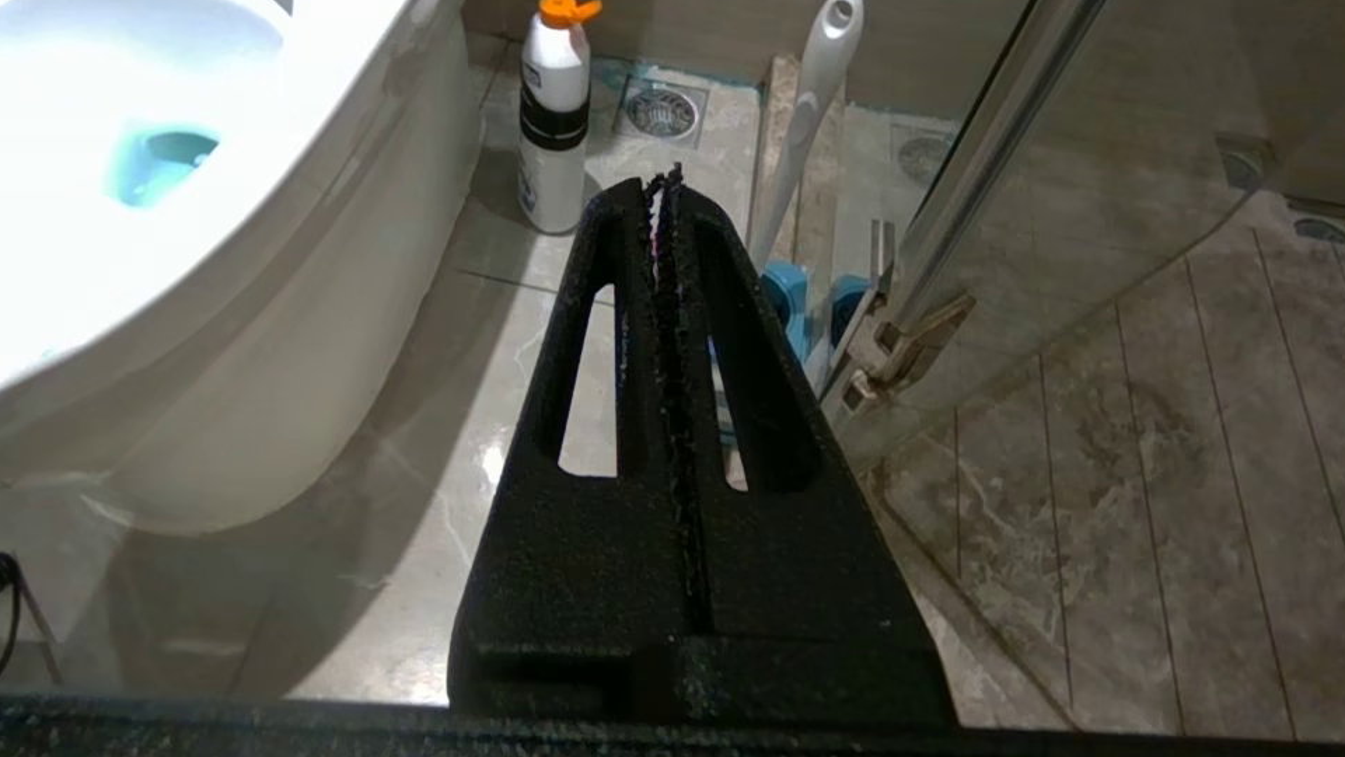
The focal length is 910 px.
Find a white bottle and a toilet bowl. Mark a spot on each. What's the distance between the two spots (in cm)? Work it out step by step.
White bottle: at (554, 124), depth ~ 82.3 cm
Toilet bowl: at (81, 3), depth ~ 64.7 cm
Gap in the image plane ~ 34.4 cm
Depth gap = 82.3 - 64.7 = 17.6 cm
Distance = sqrt(gap in the image plane**2 + depth gap**2) = sqrt(34.4**2 + 17.6**2) = 38.6 cm
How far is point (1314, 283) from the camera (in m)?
0.95
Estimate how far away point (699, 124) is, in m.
1.07
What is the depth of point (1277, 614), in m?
0.72
